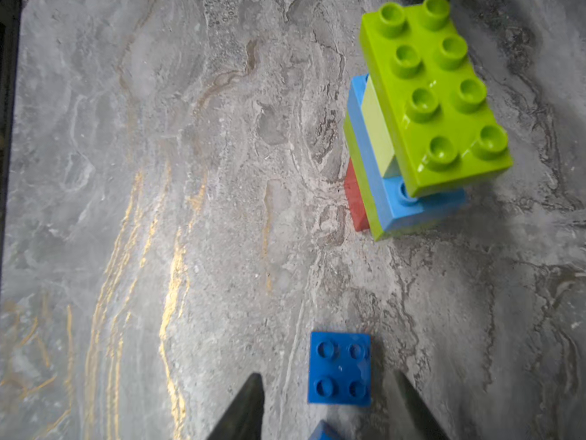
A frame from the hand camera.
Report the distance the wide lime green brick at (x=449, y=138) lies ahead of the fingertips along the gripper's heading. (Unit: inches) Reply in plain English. In the gripper's forward direction, the gap from the tips to the wide lime green brick at (x=449, y=138) measures 1.1 inches.
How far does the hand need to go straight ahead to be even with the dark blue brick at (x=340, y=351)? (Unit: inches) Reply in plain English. Measured along the approach axis, the fingertips are short of the dark blue brick at (x=340, y=351) by 1.9 inches.
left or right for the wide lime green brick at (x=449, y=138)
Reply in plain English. From the hand's current position, the wide lime green brick at (x=449, y=138) is to the right.
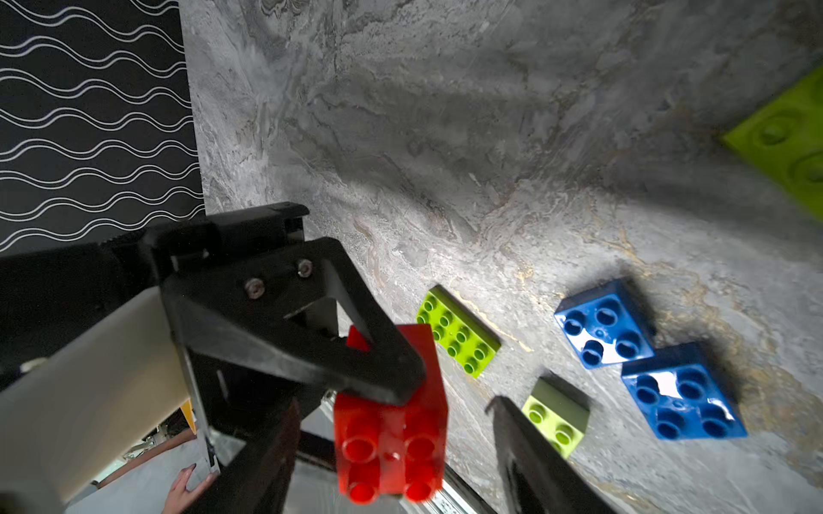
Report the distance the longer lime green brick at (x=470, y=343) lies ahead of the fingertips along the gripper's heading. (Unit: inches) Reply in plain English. In the gripper's forward direction, the gap from the tips to the longer lime green brick at (x=470, y=343) measures 3.8 inches.
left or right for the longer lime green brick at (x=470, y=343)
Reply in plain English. From the hand's current position, the longer lime green brick at (x=470, y=343) is to the right.
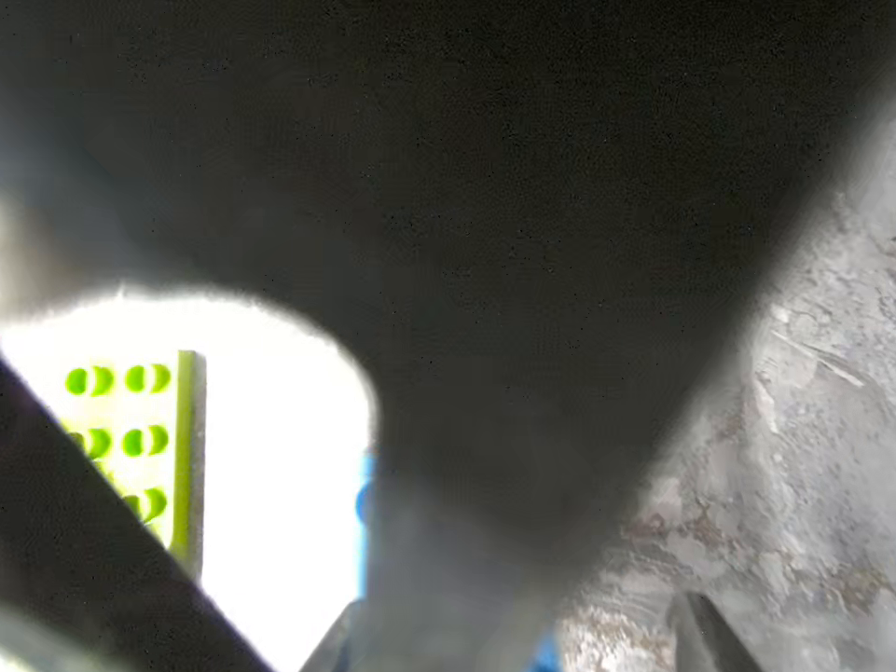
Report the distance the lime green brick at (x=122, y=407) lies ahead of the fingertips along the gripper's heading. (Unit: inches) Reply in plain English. In the gripper's forward direction, the gap from the tips to the lime green brick at (x=122, y=407) measures 3.2 inches.
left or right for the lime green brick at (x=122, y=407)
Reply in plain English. From the hand's current position, the lime green brick at (x=122, y=407) is to the left.
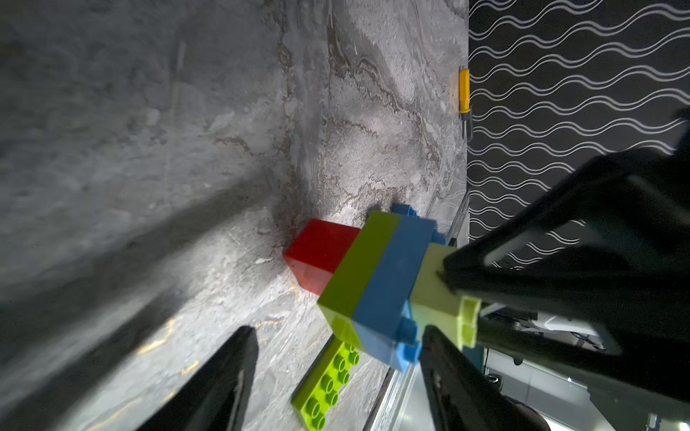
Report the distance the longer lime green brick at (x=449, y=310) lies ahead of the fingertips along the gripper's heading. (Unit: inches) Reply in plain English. In the gripper's forward direction, the gap from the tips to the longer lime green brick at (x=449, y=310) measures 0.2 inches.
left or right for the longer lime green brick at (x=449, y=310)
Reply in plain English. From the hand's current position, the longer lime green brick at (x=449, y=310) is to the right.
